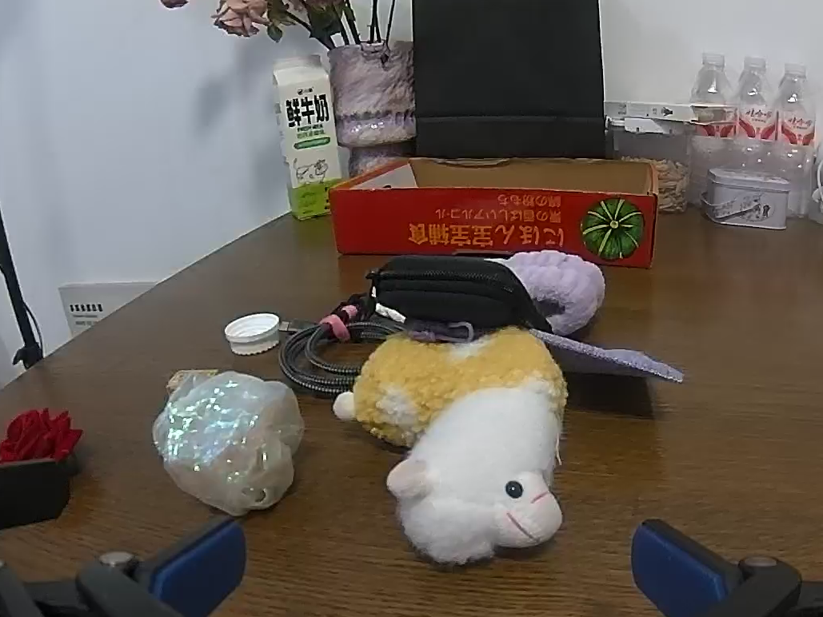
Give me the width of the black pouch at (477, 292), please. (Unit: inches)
1.2 in.

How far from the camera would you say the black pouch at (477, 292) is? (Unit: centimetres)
26.1 cm.

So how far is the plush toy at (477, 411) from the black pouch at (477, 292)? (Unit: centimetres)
5.7 cm.

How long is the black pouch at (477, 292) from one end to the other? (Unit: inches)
2.9 in.

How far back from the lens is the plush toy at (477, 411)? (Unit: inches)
9.3 in.

